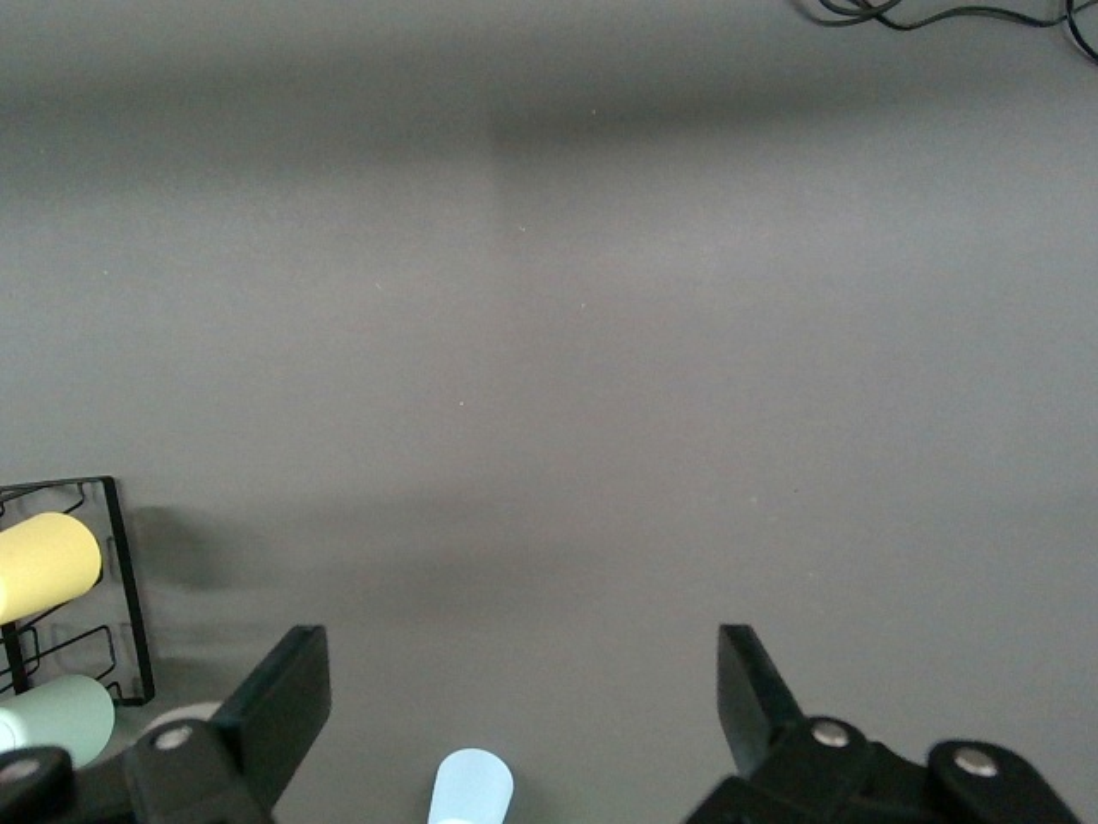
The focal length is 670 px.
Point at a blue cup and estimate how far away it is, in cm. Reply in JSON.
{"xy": [472, 787], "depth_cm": 60.2}
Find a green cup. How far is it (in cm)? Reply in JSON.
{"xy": [62, 718], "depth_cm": 51.9}
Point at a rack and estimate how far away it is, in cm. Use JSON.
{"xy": [115, 582], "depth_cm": 63.1}
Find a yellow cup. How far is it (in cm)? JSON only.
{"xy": [43, 565], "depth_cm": 51.1}
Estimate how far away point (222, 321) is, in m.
0.586
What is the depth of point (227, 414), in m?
0.600
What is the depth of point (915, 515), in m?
0.582
